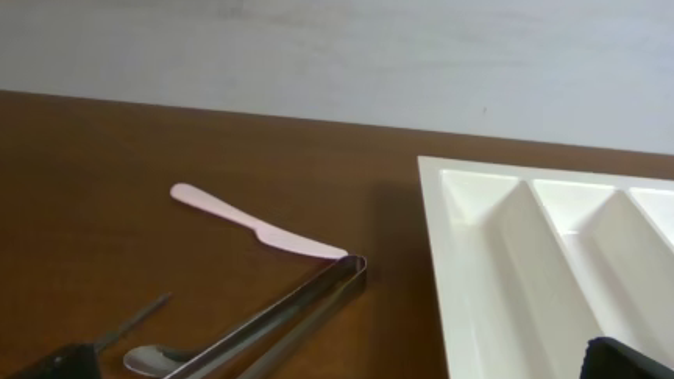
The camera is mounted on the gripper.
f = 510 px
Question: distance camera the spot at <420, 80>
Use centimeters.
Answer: 60.1

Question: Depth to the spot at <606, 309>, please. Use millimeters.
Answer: 364

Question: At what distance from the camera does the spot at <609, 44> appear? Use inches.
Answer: 22.2

